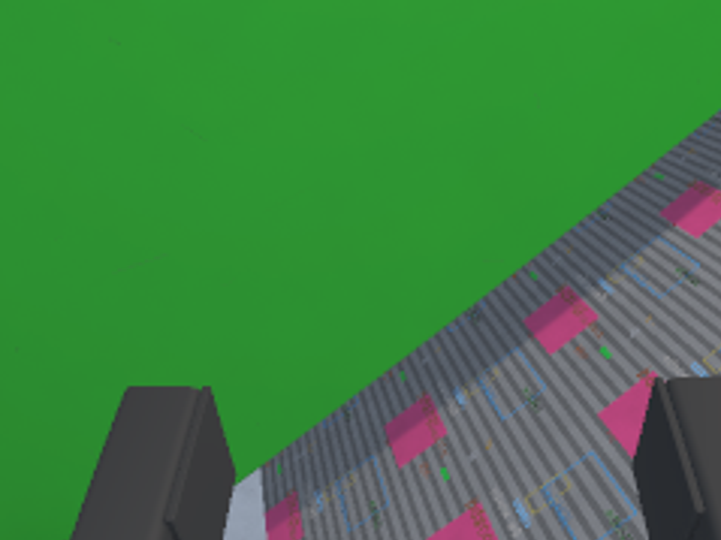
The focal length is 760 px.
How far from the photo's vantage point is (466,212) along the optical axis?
409 mm

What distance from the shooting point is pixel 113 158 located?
0.368 metres

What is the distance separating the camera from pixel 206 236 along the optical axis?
39.1 centimetres

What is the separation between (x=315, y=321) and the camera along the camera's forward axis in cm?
41.9

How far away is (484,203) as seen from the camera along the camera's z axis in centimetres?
40.9

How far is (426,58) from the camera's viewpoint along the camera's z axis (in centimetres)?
37.4
